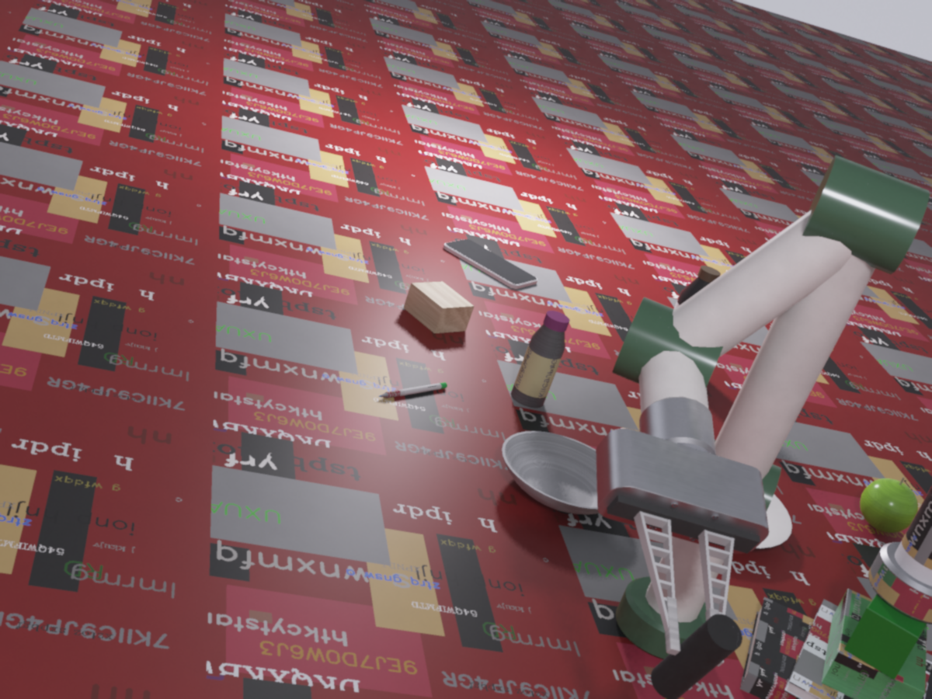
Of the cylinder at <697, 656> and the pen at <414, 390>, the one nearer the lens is the cylinder.
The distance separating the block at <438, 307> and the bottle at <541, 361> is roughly 0.19 m.
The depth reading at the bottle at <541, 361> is 1.56 m.
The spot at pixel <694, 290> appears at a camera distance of 1.80 m.
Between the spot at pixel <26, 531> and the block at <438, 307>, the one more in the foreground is the spot at pixel <26, 531>.
